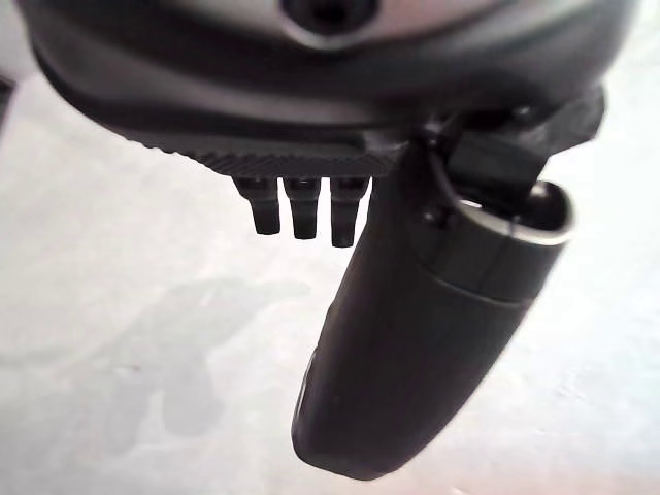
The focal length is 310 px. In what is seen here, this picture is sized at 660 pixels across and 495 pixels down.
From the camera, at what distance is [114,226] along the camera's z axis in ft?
1.216

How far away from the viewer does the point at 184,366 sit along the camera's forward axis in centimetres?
30.2

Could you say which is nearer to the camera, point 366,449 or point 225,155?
point 225,155

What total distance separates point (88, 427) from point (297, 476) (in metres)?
0.234

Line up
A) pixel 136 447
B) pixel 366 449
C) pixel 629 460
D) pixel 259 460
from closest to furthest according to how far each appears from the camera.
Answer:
pixel 366 449 < pixel 629 460 < pixel 259 460 < pixel 136 447

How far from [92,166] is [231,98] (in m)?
0.474

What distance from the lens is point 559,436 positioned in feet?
0.682

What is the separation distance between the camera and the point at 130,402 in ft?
1.017

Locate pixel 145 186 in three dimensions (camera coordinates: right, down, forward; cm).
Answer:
(-22.3, -8.8, 37.1)

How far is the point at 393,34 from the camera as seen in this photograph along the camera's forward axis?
0.042 m

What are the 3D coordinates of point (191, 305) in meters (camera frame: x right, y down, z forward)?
(-0.144, 0.047, 0.315)

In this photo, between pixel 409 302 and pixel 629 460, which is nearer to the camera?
pixel 409 302

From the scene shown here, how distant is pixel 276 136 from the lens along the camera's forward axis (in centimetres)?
5.6

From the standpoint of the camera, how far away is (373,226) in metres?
0.068

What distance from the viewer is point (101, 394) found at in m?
0.322

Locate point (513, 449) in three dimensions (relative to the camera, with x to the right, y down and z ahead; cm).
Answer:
(12.4, 13.0, 21.4)

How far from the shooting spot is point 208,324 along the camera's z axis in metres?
0.305

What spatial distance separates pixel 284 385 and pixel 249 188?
198mm

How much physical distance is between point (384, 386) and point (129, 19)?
0.085 meters

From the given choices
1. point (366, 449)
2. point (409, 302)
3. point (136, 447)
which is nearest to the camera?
point (409, 302)

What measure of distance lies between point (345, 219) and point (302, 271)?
0.154 metres

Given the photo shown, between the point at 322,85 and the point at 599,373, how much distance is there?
0.871 feet

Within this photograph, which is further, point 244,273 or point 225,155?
point 244,273
